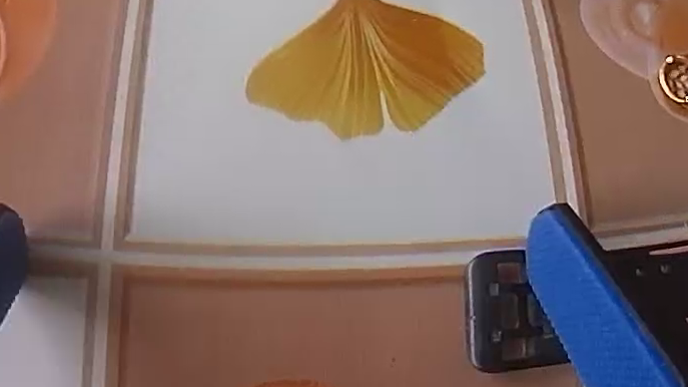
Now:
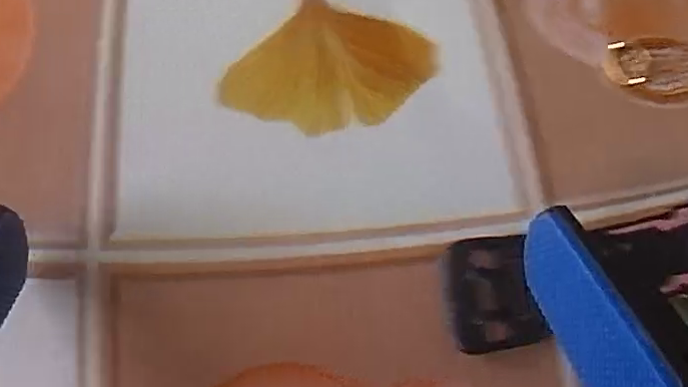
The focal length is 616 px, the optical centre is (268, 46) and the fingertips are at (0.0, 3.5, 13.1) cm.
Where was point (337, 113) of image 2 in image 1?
[372, 116]
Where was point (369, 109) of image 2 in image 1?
[406, 113]
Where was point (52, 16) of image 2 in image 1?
out of view
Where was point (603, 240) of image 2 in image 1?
[641, 258]
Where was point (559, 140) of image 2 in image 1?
[602, 157]
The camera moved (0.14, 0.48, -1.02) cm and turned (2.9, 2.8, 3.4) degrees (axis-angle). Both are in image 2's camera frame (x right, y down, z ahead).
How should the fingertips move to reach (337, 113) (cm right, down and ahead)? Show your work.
Same point in image 1: (372, 116)
Lens distortion: small
Corrected for the turn = (372, 116) rotated by (-2.9, -2.8, -3.4) degrees = (347, 142)
Disparity in y = 142 - 113 = 29 px
Pixels from centre = 142 - 46 = 96 px
Depth = (focal length × move down - pixels from centre × move ahead) / disparity = (616 × 0.48 - 96 × (-1.02)) / 29 = (295.68 - (-97.92)) / 29 = 393.6 / 29 = 13.6 cm
Right of the camera = (x - centre x) × depth / focal length = (337 - 268) × 13.6 / 616 = 1.5 cm
Down from the camera = (y - centre y) × depth / focal length = (113 - 46) × 13.6 / 616 = 1.5 cm
From the fingertips = (right, down, depth) - fingertips = (1.5, 1.5, 13.6) - (0.0, 3.5, 13.1) = (1.5, -2.0, 0.5) cm
If I closed now, would that point be between the fingertips? maybe
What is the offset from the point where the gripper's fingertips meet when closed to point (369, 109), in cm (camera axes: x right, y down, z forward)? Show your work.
Same point in image 1: (406, 113)
Lens distortion: small
Corrected for the turn = (406, 113) rotated by (-2.9, -2.8, -3.4) degrees = (380, 137)
Disparity in y = 137 - 109 = 28 px
Pixels from centre = 137 - 46 = 91 px
Depth = (focal length × move down - pixels from centre × move ahead) / disparity = (616 × 0.48 - 91 × (-1.02)) / 28 = (295.68 - (-92.82)) / 28 = 388.5 / 28 = 13.9 cm
Right of the camera = (x - centre x) × depth / focal length = (369 - 268) × 13.9 / 616 = 2.3 cm
Down from the camera = (y - centre y) × depth / focal length = (109 - 46) × 13.9 / 616 = 1.4 cm
From the fingertips = (right, down, depth) - fingertips = (2.3, 1.4, 13.9) - (0.0, 3.5, 13.1) = (2.3, -2.1, 0.8) cm
If I closed now, would that point be between the fingertips? maybe
